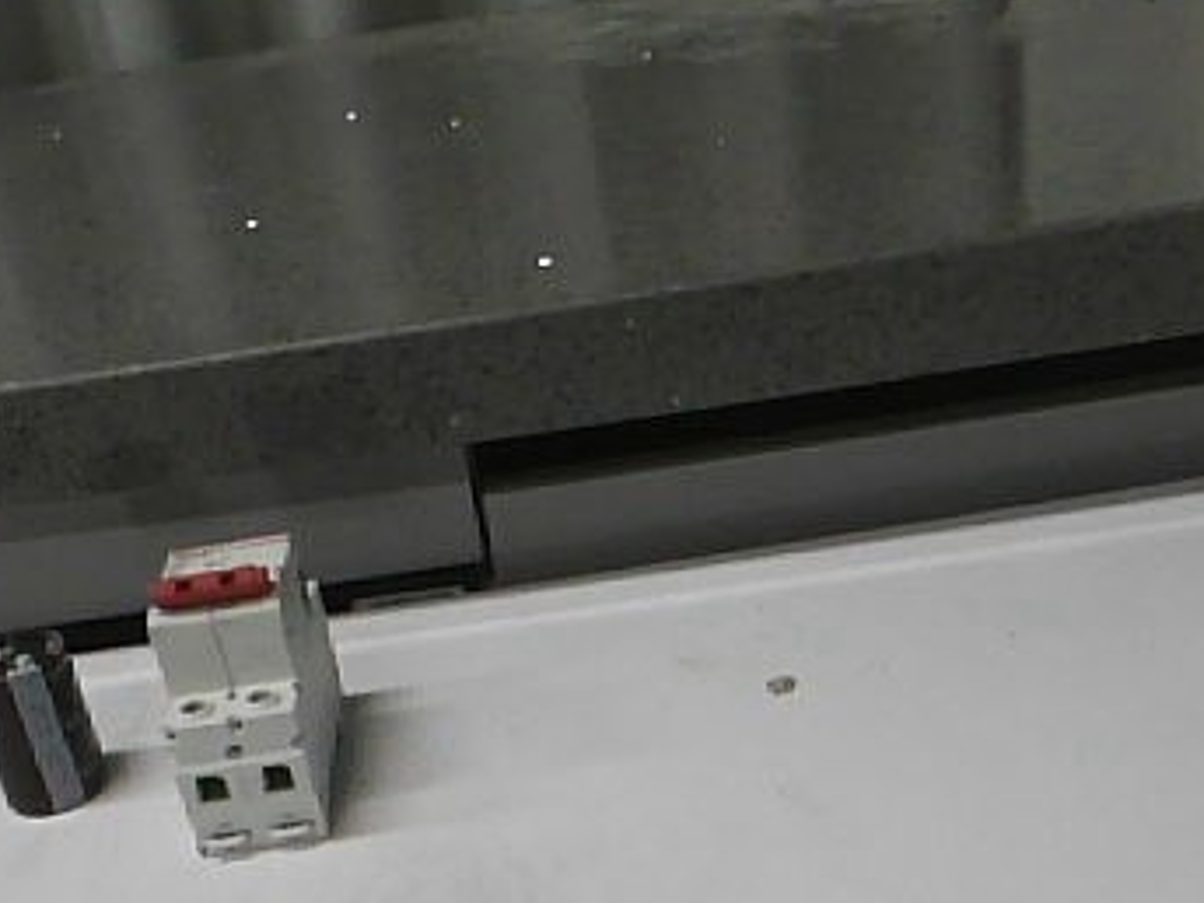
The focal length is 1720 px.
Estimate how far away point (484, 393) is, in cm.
52.8
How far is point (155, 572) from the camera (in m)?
0.58
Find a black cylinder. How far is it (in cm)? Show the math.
Pixel: (26, 701)
Edge pixels: (5, 637), (63, 810)
Apparent size = sqrt((63 - 5)^2 + (810 - 637)^2) = 182 px
Real size ≈ 5.2 cm
Depth = focal length * real size / apparent size = 1720 * 5.2 / 182 = 49.1 cm
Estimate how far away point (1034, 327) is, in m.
0.53
